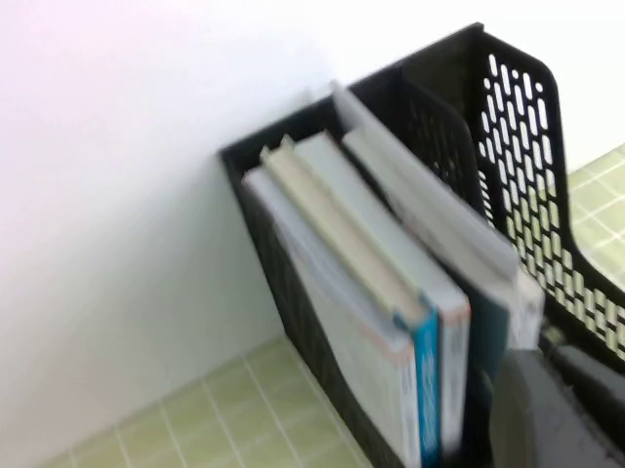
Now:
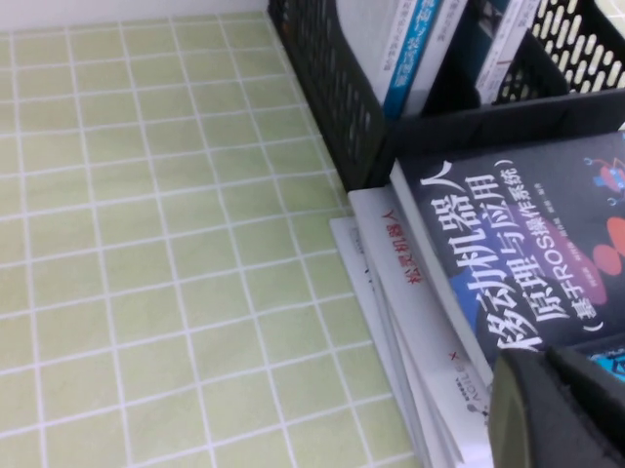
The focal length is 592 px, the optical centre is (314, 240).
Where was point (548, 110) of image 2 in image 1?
hidden
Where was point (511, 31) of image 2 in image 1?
hidden
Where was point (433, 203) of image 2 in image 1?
out of view
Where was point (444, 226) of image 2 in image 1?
out of view
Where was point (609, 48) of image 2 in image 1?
[618, 304]
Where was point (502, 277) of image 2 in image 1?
out of view
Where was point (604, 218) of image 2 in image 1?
out of view
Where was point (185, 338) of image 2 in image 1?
out of view
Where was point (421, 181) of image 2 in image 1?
out of view
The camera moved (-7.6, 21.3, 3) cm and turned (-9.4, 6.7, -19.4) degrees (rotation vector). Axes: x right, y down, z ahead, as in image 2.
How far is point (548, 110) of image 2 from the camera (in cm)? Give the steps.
Match in image 1: hidden, so can't triangulate
Depth by eye ≈ 47.1 cm
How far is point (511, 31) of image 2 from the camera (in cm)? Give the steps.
Match in image 1: hidden, so can't triangulate
Depth by eye ≈ 42.1 cm
